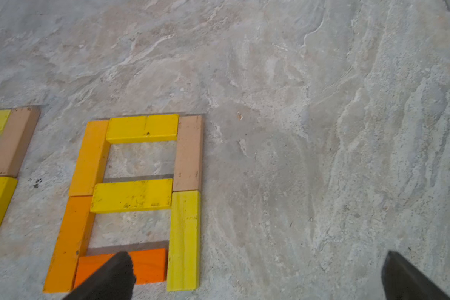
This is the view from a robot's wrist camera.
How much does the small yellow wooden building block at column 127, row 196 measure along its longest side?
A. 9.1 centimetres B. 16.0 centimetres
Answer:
A
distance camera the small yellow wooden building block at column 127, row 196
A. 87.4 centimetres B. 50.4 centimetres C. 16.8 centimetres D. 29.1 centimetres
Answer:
D
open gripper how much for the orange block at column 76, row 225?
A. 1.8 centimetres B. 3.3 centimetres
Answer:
B
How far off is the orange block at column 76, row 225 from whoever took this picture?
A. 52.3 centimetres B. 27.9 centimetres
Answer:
B
